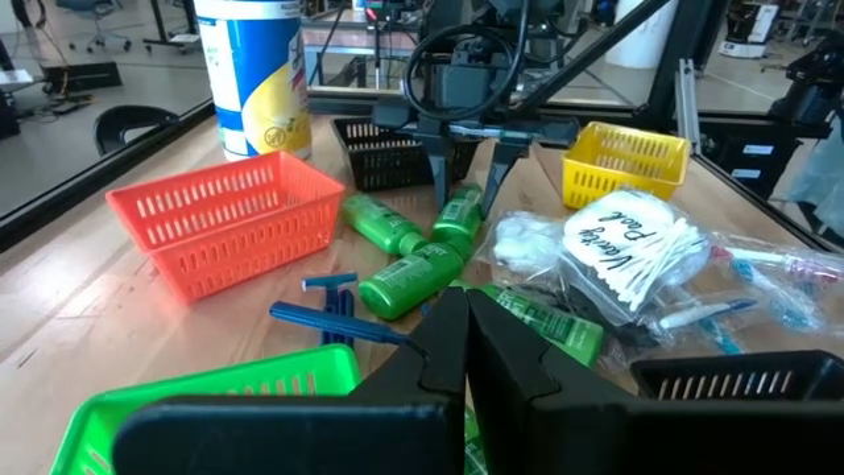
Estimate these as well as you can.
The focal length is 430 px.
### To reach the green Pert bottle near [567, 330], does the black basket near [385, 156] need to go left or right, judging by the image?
right

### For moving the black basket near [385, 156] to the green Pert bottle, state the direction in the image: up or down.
down

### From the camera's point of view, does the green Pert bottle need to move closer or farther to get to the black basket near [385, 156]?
farther

